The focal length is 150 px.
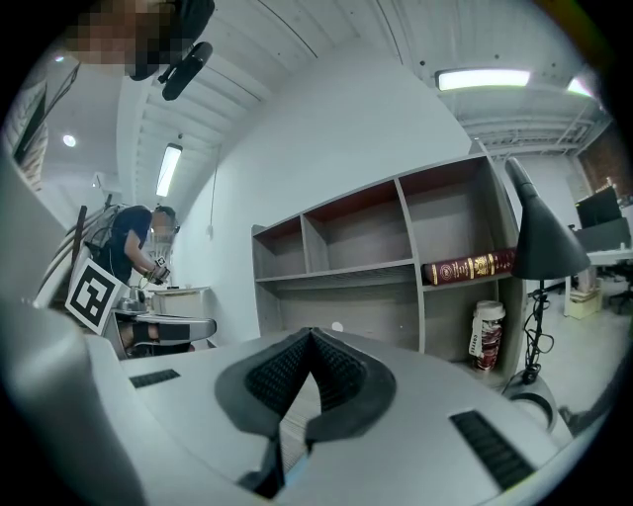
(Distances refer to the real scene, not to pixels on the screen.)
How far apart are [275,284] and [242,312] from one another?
461 millimetres

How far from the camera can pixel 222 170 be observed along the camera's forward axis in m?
1.366

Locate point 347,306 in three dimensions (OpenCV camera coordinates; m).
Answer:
(0.128, 0.189, 0.524)

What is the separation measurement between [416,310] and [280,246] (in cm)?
62.9

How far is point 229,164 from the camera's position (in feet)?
4.121

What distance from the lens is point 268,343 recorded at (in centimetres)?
8.2

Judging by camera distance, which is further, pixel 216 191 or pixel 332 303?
pixel 216 191

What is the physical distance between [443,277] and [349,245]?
1.075 ft

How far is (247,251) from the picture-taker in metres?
0.931

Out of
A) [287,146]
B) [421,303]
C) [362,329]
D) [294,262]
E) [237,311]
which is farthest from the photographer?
[237,311]

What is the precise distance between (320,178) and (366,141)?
251 mm

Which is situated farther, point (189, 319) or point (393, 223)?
point (393, 223)

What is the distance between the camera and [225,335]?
1124mm

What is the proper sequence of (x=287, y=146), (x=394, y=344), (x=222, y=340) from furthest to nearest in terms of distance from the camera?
(x=222, y=340), (x=287, y=146), (x=394, y=344)

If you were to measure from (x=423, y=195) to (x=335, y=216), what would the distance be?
309 millimetres

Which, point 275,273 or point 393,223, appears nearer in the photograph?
point 393,223

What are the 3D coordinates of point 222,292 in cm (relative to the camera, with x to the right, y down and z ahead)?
(-77.9, 31.3, 114.7)

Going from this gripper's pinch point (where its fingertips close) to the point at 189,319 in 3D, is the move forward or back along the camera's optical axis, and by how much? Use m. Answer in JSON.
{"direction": "forward", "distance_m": 0.039}

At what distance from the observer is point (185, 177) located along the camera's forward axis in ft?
6.382

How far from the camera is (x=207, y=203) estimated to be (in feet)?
5.016

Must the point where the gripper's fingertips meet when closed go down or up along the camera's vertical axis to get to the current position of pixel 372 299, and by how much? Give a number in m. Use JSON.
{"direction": "down", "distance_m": 0.097}

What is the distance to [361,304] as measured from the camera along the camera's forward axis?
49.5 cm

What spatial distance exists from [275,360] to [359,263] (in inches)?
18.85

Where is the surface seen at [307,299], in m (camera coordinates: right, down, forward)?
(-0.025, 0.192, 0.629)

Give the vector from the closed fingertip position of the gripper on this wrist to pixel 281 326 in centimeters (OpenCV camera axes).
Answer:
(-15.0, 30.3, 58.9)

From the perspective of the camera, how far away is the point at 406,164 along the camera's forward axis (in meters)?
0.422

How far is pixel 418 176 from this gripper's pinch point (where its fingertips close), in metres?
0.427
